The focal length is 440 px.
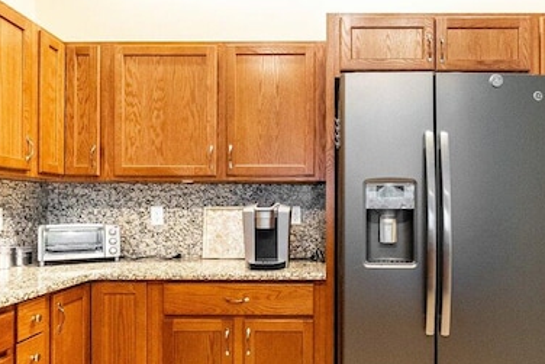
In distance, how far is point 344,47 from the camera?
2146 millimetres

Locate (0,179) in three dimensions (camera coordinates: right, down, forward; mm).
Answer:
(-1468, -7, 2593)

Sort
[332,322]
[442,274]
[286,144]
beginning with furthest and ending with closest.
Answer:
1. [286,144]
2. [332,322]
3. [442,274]

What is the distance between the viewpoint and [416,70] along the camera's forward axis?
2.12 meters

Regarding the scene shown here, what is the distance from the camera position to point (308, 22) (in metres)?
2.76

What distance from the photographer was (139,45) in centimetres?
262

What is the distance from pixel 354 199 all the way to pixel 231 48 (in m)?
1.21

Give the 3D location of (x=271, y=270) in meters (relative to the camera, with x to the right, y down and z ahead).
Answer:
(0.00, 0.45, 2.24)

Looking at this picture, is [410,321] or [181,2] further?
[181,2]

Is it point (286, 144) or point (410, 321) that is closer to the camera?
point (410, 321)

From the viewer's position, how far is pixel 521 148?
1821 millimetres

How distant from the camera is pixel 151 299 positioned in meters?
2.23

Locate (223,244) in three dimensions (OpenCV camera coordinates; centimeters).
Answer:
(-29, 40, 283)

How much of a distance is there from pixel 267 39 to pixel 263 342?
178 centimetres

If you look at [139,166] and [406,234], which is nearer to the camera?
[406,234]

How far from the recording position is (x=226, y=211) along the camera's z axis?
2844 millimetres

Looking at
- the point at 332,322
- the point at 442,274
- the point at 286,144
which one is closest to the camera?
the point at 442,274

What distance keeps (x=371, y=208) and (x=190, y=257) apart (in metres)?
1.39

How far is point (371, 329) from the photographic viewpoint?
1.85m

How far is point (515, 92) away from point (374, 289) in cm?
105

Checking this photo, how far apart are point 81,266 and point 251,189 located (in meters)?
1.05

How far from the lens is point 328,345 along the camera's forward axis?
210cm

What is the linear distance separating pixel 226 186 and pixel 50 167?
0.96m
